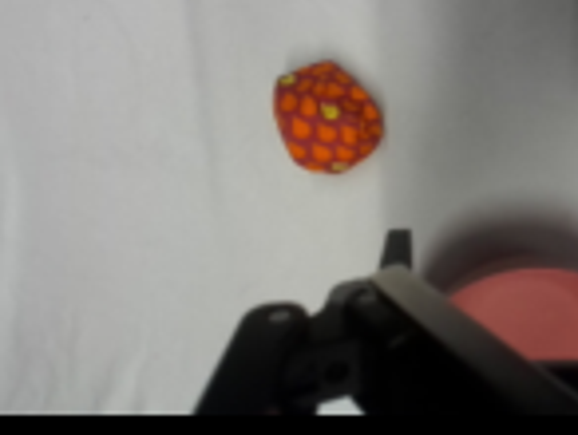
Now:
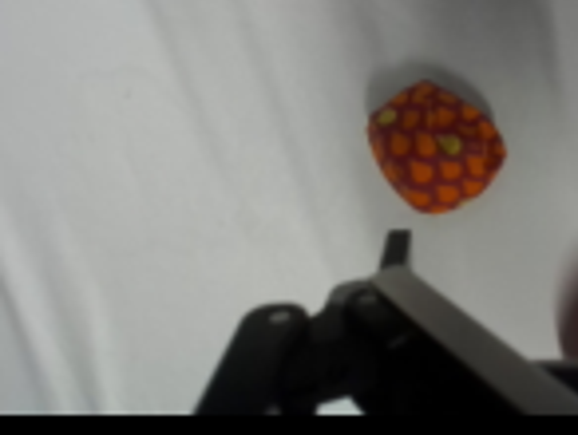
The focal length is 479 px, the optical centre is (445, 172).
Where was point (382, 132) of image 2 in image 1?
[279, 91]
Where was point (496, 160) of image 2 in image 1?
[373, 139]
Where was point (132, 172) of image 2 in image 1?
[70, 84]
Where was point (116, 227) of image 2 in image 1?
[44, 130]
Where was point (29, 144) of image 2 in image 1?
out of view
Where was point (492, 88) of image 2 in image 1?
[389, 83]
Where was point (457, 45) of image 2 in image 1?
[366, 40]
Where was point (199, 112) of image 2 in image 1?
[141, 46]
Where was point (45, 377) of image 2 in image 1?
out of view
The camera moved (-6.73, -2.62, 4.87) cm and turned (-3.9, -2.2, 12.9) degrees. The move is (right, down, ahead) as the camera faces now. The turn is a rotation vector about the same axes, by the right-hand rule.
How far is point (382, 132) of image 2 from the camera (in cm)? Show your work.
In image 1: (279, 91)
Lens distortion: small
Corrected for the turn = (279, 91) rotated by (3.9, 2.2, -12.9) degrees = (280, 96)
Disparity in x = 280 - 382 = -102 px
Pixels from centre = 280 - 445 = -165 px
Depth = (focal length × move right - pixels from centre × move ahead) / disparity = (479 × (-6.73) - (-165) × 4.87) / (-102) = (-3223.67 - (-803.55)) / (-102) = -2420.12 / (-102) = 23.7 cm
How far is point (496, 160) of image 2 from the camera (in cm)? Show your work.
In image 1: (373, 139)
Lens distortion: small
Corrected for the turn = (373, 139) rotated by (3.9, 2.2, -12.9) degrees = (382, 121)
Disparity in x = 382 - 496 = -114 px
Pixels from centre = 382 - 445 = -63 px
Depth = (focal length × move right - pixels from centre × move ahead) / disparity = (479 × (-6.73) - (-63) × 4.87) / (-114) = (-3223.67 - (-306.81)) / (-114) = -2916.86 / (-114) = 25.6 cm
